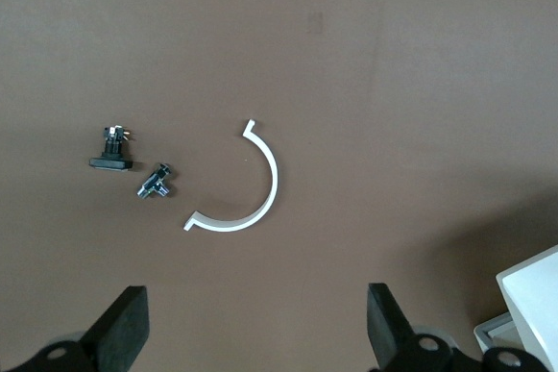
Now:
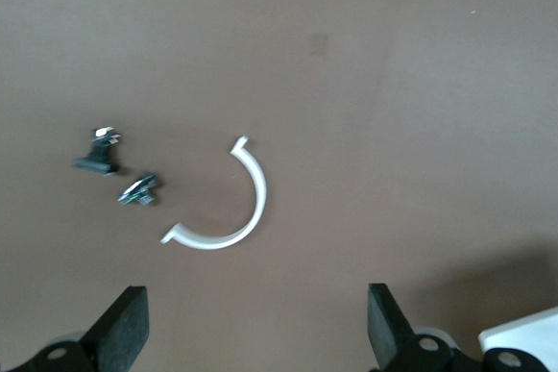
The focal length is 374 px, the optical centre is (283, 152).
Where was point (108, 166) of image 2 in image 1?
[122, 163]
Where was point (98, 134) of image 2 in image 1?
[109, 132]
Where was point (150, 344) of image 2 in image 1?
[181, 330]
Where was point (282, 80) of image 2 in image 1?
[283, 61]
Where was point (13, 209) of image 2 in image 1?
[33, 215]
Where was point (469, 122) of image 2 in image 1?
[463, 83]
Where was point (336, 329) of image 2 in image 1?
[358, 293]
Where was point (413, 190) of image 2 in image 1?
[417, 153]
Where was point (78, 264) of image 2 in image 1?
[103, 262]
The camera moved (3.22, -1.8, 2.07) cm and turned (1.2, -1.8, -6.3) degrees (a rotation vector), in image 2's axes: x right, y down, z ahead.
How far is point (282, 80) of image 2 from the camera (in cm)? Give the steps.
In image 1: (283, 61)
Lens distortion: small
With the camera's turn undone = (283, 61) rotated by (-1.2, 1.8, 6.3) degrees = (304, 70)
Parallax in x = 304 - 282 = 22 px
Pixels from centre = 304 - 283 = 21 px
Depth = (focal length * move right - pixels from centre * move ahead) / parallax = (374 * 3.22 - 21 * 2.07) / 22 = (1204.28 - 43.47) / 22 = 1160.81 / 22 = 52.8 cm
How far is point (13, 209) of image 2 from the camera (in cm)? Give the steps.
In image 1: (33, 215)
Lens distortion: small
With the camera's turn undone = (33, 215) rotated by (-1.2, 1.8, 6.3) degrees = (43, 195)
Parallax in x = 43 - 13 = 30 px
Pixels from centre = 43 - 283 = -240 px
Depth = (focal length * move right - pixels from centre * move ahead) / parallax = (374 * 3.22 - (-240) * 2.07) / 30 = (1204.28 - (-496.8)) / 30 = 1701.08 / 30 = 56.7 cm
